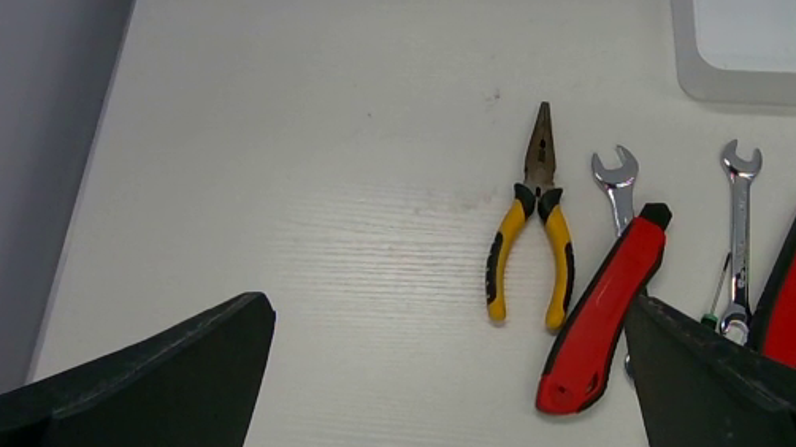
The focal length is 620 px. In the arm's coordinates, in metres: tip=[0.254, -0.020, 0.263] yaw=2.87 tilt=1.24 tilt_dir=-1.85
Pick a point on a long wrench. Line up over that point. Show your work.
Long wrench: at (741, 221)
Spot straight below the gripper: (450, 406)
Gap right in the image ≈ 0.198 m
Gap up in the image ≈ 0.126 m
Image right, in the arm's axes = (cos(yaw), sin(yaw)) = (cos(2.87), sin(2.87)) = (-0.963, 0.268)
Image up, in the arm's axes = (-sin(yaw), cos(yaw)) = (-0.268, -0.963)
Move = gap right · image right + gap up · image up = 0.198 · (-0.963, 0.268) + 0.126 · (-0.268, -0.963) = (-0.224, -0.068) m
Target = tip + move = (0.254, -0.020) + (-0.224, -0.068) = (0.030, -0.088) m
Distance to move = √((-0.224)² + (-0.068)²) = 0.234 m
Already lined up (within 0.02 m)? 0.234 ≥ 0.02, so no
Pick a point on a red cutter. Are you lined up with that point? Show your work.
Red cutter: at (604, 308)
Spot straight below the gripper: (450, 406)
Gap right in the image ≈ 0.094 m
Gap up in the image ≈ 0.057 m
Image right, in the arm's axes = (cos(yaw), sin(yaw)) = (cos(2.87), sin(2.87)) = (-0.963, 0.268)
Image up, in the arm's axes = (-sin(yaw), cos(yaw)) = (-0.268, -0.963)
Move = gap right · image right + gap up · image up = 0.094 · (-0.963, 0.268) + 0.057 · (-0.268, -0.963) = (-0.106, -0.030) m
Target = tip + move = (0.254, -0.020) + (-0.106, -0.030) = (0.148, -0.050) m
Distance to move = √((-0.106)² + (-0.030)²) = 0.110 m
Lined up (within 0.02 m)? 0.110 ≥ 0.02, so no
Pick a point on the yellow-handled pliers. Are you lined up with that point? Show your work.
Yellow-handled pliers: at (560, 246)
Spot straight below the gripper: (450, 406)
Gap right in the image ≈ 0.070 m
Gap up in the image ≈ 0.102 m
Image right, in the arm's axes = (cos(yaw), sin(yaw)) = (cos(2.87), sin(2.87)) = (-0.963, 0.268)
Image up, in the arm's axes = (-sin(yaw), cos(yaw)) = (-0.268, -0.963)
Move = gap right · image right + gap up · image up = 0.070 · (-0.963, 0.268) + 0.102 · (-0.268, -0.963) = (-0.095, -0.079) m
Target = tip + move = (0.254, -0.020) + (-0.095, -0.079) = (0.159, -0.099) m
Distance to move = √((-0.095)² + (-0.079)²) = 0.124 m
Lined up (within 0.02 m)? 0.124 ≥ 0.02, so no
